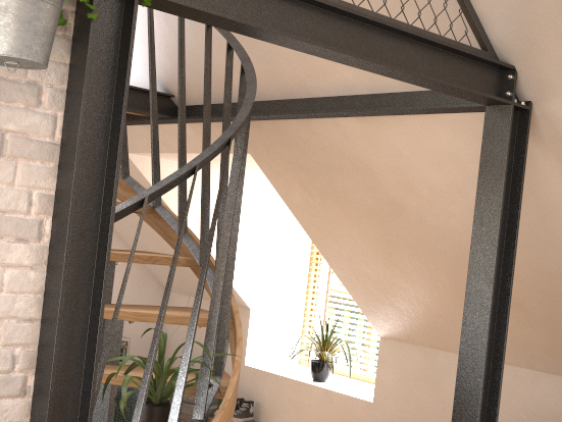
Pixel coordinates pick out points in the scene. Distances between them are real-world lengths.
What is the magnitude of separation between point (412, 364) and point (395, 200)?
164 cm

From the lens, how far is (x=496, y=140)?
12.2 ft

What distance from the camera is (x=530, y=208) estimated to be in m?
4.28

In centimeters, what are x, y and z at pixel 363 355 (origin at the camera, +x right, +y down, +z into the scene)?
(66, 115, 721)

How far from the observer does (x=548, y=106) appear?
3721mm

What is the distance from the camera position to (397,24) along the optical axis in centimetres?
320

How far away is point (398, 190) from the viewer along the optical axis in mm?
4837

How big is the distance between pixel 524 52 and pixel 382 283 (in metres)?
2.43

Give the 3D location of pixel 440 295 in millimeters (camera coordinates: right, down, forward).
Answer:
(953, 505, 5410)

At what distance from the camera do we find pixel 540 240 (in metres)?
4.42

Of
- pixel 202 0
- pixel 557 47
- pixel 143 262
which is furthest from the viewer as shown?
pixel 143 262

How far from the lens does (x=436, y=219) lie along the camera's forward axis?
190 inches

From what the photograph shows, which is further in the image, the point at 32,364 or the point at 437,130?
the point at 437,130

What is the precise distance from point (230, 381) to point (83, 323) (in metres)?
1.07

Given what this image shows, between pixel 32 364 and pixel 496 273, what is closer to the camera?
pixel 32 364

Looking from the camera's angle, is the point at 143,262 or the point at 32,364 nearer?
the point at 32,364

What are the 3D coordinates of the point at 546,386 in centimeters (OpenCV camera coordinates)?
(157, 104, 533)

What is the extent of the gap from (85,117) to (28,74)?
0.19 meters

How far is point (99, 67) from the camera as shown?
98.6 inches

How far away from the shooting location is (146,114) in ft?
18.1

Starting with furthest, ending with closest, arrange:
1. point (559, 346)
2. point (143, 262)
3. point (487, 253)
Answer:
point (559, 346) → point (143, 262) → point (487, 253)

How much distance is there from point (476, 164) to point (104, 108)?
2.26 metres

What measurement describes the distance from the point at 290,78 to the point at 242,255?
2.92 m
